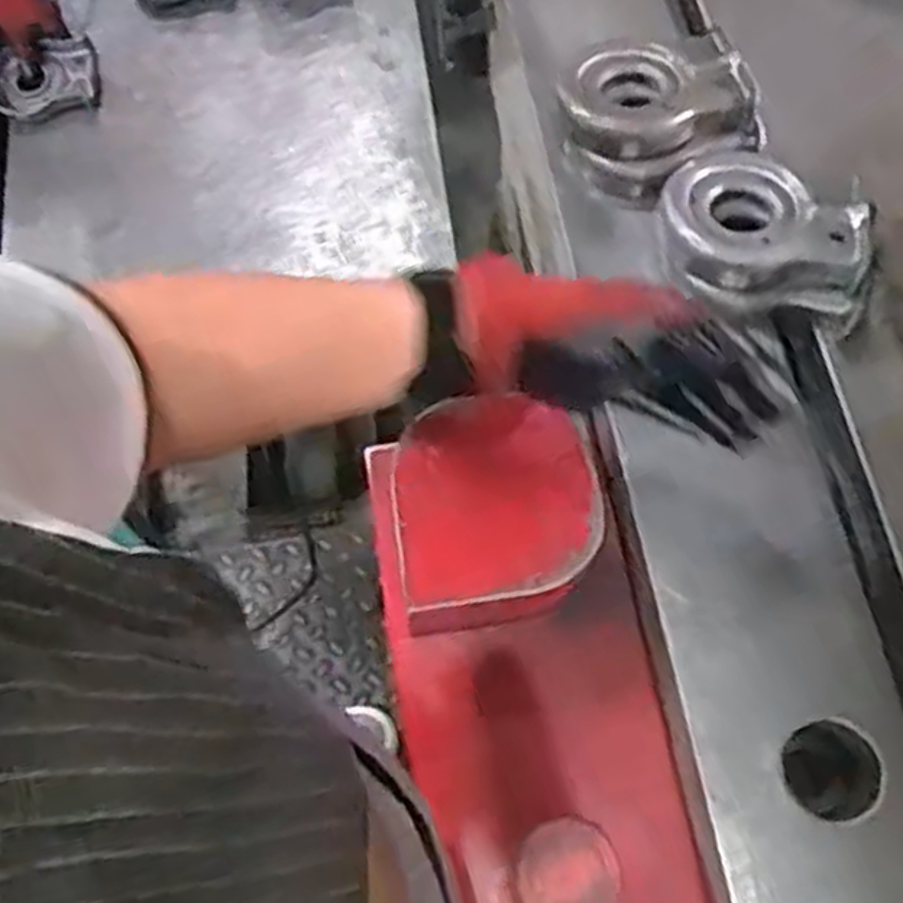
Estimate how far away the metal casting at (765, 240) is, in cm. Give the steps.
Edge pixels: (660, 240), (873, 240)
Real size: about 13.8 cm
Size in the image = 873 - 660 = 213 px
Focal length: about 1010 px
Distance from the camera = focal length * real size / size in the image = 1010 * 13.8 / 213 = 65.4 cm
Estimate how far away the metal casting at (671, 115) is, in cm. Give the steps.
Edge pixels: (560, 126), (761, 126)
Real size: about 13.9 cm
Size in the image = 761 - 560 = 201 px
Distance from the camera = focal length * real size / size in the image = 1010 * 13.9 / 201 = 69.8 cm
